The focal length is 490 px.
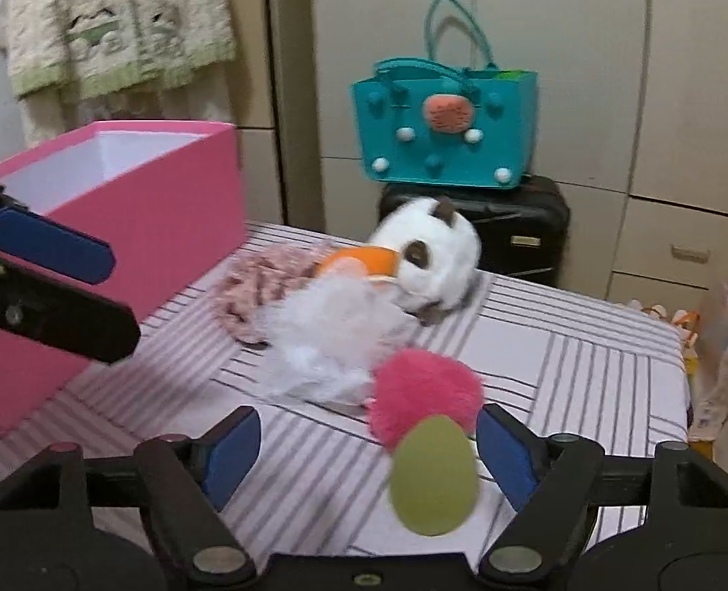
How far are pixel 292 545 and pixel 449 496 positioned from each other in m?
0.072

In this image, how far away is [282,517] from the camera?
21.4 cm

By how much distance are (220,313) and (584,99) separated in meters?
0.881

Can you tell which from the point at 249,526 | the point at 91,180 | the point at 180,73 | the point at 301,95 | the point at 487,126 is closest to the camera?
the point at 249,526

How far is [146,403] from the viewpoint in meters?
0.276

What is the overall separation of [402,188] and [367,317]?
0.701 metres

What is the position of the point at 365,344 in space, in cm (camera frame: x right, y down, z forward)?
(0.1, 2.5, 26.1)

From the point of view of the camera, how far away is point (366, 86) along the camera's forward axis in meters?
0.839

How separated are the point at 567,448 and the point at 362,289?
0.179 meters

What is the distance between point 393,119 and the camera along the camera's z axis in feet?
2.823

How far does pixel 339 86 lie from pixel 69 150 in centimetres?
72.9

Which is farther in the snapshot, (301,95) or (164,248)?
(301,95)

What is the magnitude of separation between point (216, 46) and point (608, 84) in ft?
2.884

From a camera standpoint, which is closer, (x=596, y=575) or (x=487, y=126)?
(x=596, y=575)

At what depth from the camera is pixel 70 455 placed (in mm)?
76

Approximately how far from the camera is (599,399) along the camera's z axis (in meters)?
0.272

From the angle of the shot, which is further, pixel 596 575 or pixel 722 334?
pixel 722 334

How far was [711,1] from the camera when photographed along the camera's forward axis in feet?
2.214

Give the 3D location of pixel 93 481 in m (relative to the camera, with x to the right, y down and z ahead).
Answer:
(-0.049, 0.034, 0.077)

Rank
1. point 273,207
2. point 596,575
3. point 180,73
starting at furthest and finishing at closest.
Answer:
point 273,207
point 180,73
point 596,575

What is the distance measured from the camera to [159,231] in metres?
0.343

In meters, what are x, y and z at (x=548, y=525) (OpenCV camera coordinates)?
(0.027, 0.033, 0.064)

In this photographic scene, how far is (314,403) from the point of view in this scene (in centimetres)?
27.8
